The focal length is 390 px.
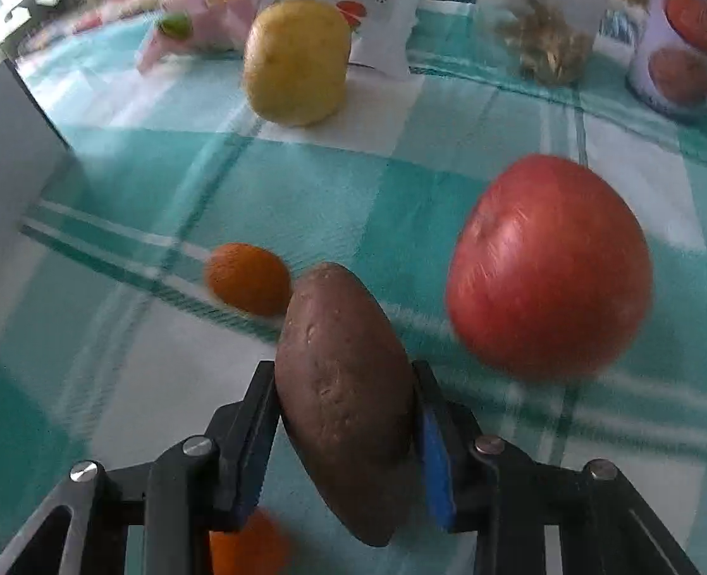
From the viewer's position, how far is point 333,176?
0.170 meters

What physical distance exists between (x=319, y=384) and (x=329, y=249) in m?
0.069

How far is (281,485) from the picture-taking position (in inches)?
4.48

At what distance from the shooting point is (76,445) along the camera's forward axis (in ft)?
0.404

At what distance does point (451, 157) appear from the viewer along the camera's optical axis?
169 mm

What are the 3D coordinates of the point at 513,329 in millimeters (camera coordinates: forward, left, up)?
(88, -39, -10)

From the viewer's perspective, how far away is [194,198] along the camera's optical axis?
174 millimetres

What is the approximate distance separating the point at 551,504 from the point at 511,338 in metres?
0.041

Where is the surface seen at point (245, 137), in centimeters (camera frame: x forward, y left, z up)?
(19.0, 5.7, 7.9)

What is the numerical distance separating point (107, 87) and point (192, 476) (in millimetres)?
330

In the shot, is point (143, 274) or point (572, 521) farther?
point (143, 274)

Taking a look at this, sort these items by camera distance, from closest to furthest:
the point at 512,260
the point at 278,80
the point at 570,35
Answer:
the point at 512,260 → the point at 278,80 → the point at 570,35

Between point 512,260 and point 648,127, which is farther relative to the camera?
point 648,127

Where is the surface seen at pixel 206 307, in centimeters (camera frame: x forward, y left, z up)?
(14.6, 5.8, -0.8)

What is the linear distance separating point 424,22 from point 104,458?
319 millimetres

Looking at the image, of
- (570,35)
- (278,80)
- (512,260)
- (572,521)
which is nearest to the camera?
(572,521)

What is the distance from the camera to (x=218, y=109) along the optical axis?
0.678ft

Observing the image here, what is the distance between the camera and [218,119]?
0.663 ft

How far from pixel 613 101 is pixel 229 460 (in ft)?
0.863

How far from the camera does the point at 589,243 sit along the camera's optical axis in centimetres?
7.5

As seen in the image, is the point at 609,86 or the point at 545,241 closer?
the point at 545,241

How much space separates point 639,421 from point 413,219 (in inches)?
4.74

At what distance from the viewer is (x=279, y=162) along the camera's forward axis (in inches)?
7.01
